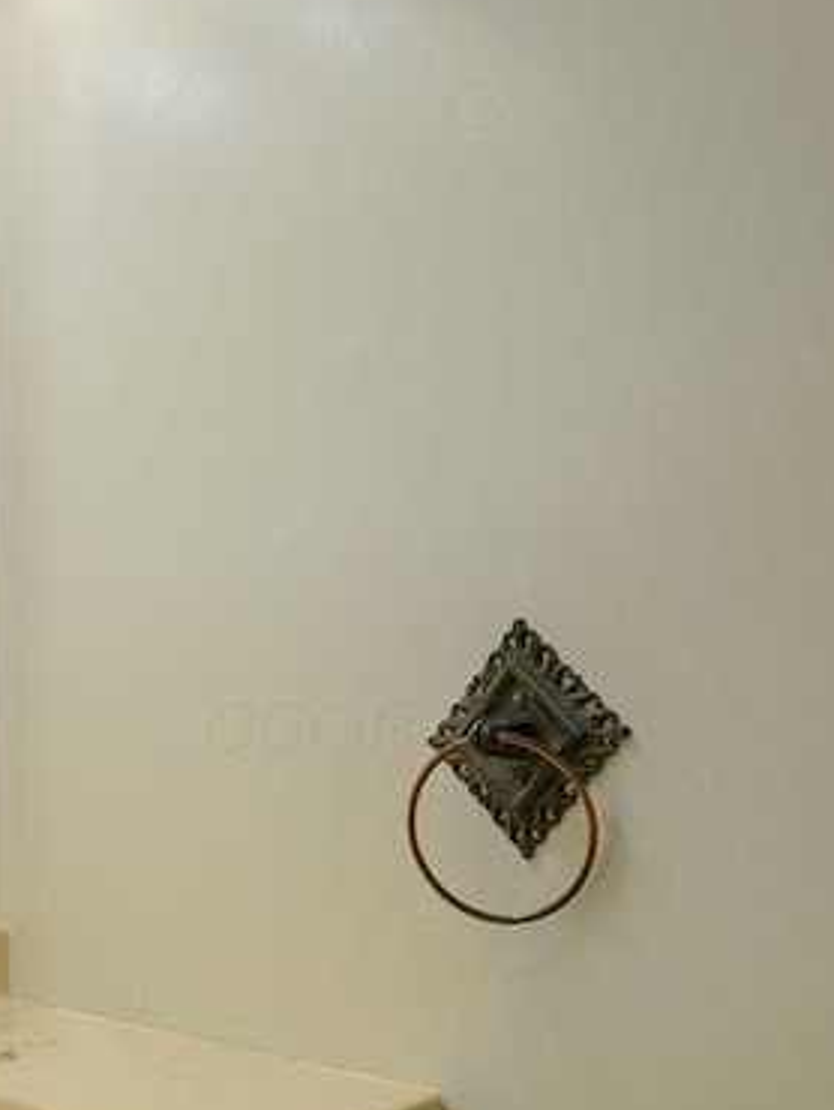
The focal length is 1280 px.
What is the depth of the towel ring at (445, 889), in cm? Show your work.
Endpoints: (403, 832), (603, 832)
Actual span ~ 14.2 cm
Span in the image = 603 - 403 = 200 px
Depth = focal length * actual span / span in the image = 1280 * 14.2 / 200 = 90.9 cm
